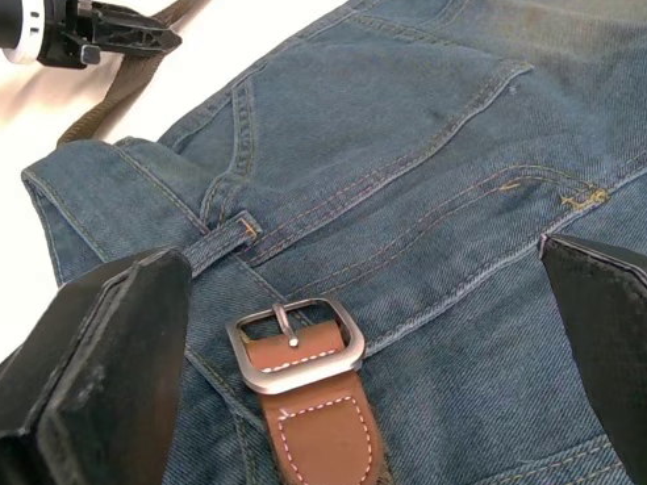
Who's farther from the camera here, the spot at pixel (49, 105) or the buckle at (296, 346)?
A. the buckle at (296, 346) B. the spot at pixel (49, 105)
B
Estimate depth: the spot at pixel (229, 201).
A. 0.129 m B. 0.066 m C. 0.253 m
C
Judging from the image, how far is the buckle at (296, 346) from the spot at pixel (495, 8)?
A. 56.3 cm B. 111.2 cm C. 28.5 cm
C
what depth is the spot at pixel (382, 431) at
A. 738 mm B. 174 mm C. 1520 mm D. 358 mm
B
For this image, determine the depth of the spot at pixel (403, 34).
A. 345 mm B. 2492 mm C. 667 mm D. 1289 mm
A
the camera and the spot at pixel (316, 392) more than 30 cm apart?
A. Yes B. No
B
